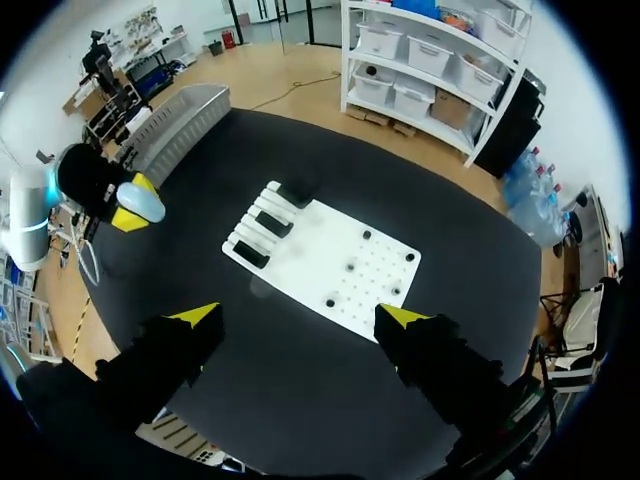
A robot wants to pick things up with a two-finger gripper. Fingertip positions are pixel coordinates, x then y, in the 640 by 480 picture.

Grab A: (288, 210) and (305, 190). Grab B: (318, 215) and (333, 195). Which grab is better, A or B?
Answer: A

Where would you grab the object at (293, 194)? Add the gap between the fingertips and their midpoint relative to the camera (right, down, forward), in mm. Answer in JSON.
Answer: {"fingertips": [[287, 210], [304, 190]], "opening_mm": 46, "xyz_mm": [-18, -56, 352]}

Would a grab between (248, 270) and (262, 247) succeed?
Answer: Yes

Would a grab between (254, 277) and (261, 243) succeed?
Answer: Yes

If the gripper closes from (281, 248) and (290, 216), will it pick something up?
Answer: Yes

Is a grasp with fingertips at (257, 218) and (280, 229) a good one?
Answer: No

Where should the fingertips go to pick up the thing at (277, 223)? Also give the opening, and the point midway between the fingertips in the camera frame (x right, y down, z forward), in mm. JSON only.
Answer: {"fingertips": [[268, 239], [283, 217]], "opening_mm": 42, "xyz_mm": [-49, -8, 336]}

